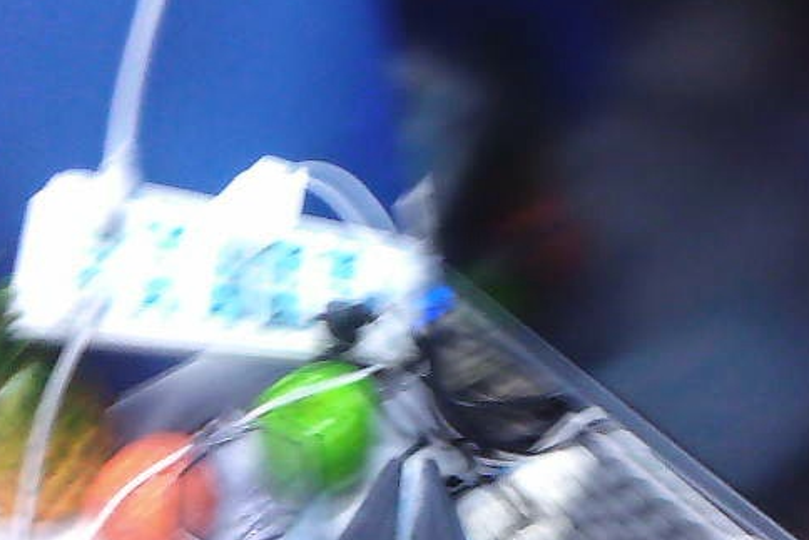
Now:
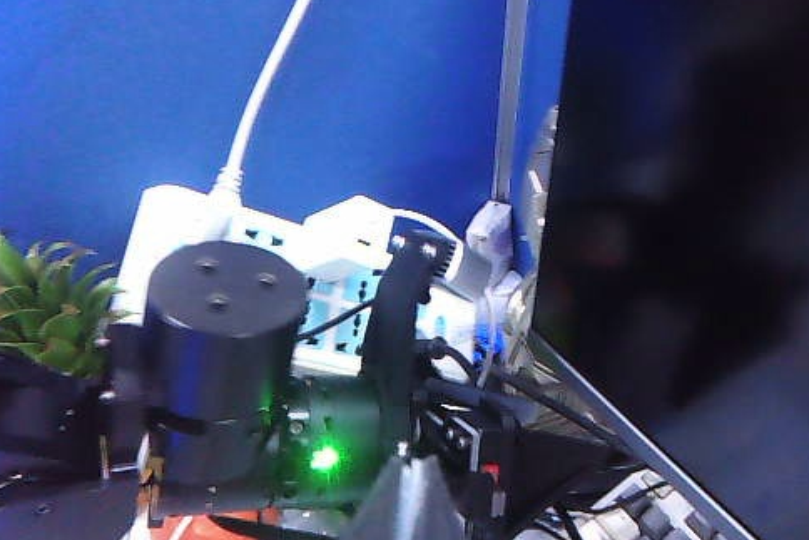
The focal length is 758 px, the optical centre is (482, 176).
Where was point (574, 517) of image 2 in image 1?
[513, 461]
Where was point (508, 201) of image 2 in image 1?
hidden
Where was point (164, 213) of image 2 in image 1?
[59, 208]
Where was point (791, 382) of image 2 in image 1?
[633, 247]
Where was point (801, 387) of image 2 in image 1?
[642, 250]
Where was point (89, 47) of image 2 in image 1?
out of view
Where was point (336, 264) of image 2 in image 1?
[244, 233]
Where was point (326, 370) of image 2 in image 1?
[256, 344]
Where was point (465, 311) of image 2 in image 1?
[405, 272]
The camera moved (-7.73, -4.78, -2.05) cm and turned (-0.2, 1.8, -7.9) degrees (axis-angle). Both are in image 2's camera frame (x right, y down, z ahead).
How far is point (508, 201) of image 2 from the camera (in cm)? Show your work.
In image 1: hidden, so can't triangulate
Depth ≈ 73.0 cm
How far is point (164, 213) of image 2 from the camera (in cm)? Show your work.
In image 1: (59, 208)
Lens distortion: small
With the camera's turn undone = (59, 208) rotated by (0.2, -1.8, 7.9) degrees = (27, 145)
Parallax in x = 27 - 164 = -137 px
Pixels from centre = 27 - 482 = -455 px
Depth = (focal length * move right - pixels from centre * move ahead) / parallax = (758 * (-7.73) - (-455) * (-2.05)) / (-137) = (-5859.34 - 932.75) / (-137) = -6792.09 / (-137) = 49.6 cm
